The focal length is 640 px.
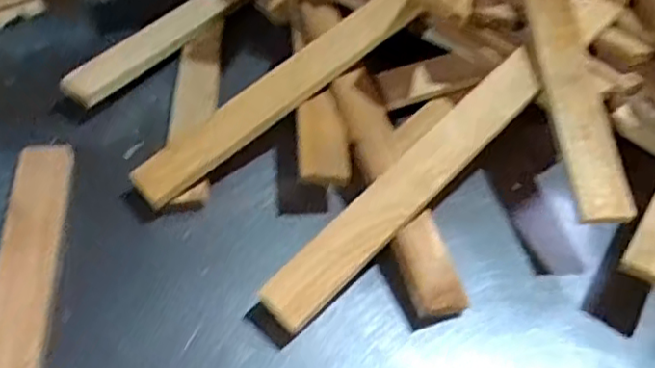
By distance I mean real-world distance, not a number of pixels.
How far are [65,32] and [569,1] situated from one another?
0.680m

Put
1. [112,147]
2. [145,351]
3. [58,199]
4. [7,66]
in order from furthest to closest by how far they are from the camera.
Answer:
[7,66], [112,147], [58,199], [145,351]

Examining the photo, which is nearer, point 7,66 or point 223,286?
point 223,286

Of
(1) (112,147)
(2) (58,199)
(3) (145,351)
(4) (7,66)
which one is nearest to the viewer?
(3) (145,351)

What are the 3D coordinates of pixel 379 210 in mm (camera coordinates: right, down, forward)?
(51, 26, 624)

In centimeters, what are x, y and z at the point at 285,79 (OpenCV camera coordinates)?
(-4.7, -11.7, 72.1)

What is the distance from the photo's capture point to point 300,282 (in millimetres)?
592

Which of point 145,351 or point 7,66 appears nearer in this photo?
point 145,351

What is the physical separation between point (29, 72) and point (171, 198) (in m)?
0.343

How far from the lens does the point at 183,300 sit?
61.0 cm

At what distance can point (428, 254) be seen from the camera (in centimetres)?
62.1

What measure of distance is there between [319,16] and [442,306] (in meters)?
0.398

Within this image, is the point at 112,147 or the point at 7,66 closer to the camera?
the point at 112,147

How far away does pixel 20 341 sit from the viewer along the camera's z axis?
0.560m

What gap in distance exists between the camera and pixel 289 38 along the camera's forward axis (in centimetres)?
84.3

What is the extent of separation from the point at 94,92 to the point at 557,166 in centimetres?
54.1

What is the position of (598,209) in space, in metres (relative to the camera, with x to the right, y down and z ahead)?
(0.262, 0.025, 0.622)

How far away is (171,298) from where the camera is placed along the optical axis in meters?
0.610

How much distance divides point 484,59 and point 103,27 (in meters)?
0.552

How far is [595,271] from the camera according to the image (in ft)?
2.147

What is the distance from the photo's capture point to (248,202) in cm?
69.4

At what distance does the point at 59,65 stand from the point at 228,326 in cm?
46.6

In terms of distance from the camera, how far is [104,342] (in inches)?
23.01
